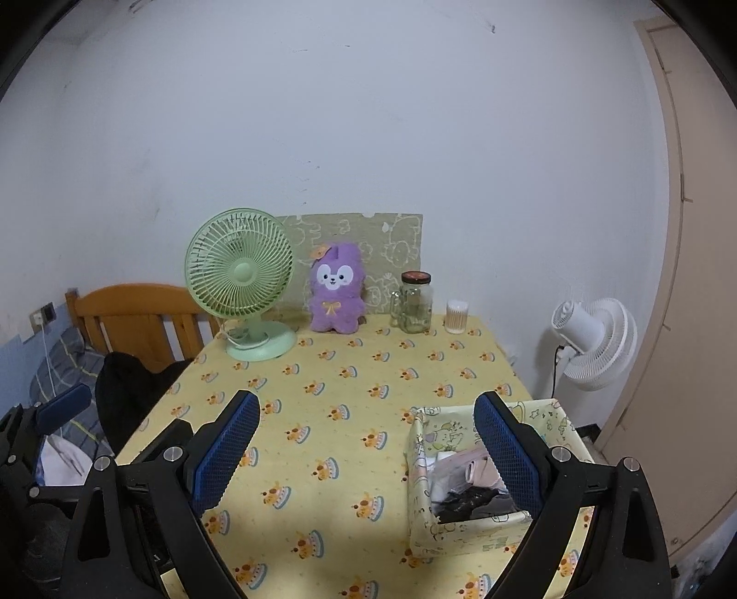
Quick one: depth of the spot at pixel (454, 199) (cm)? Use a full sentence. The distance between the lens and the spot at pixel (454, 199) is 66.7 centimeters.
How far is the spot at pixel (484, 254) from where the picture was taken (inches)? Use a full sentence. Along the camera's viewing axis, the spot at pixel (484, 254) is 28.4 inches out.
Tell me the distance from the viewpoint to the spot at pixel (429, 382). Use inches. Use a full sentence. Seen from the camera, the spot at pixel (429, 382) lies at a depth of 20.0 inches.
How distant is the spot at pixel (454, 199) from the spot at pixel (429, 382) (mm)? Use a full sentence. The vector from the spot at pixel (429, 382) to the spot at pixel (454, 199) has a length of 466 millimeters.
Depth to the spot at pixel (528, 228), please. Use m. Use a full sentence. Measured from the camera, the spot at pixel (528, 228) is 0.686 meters away.
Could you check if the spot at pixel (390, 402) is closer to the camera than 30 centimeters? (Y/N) N
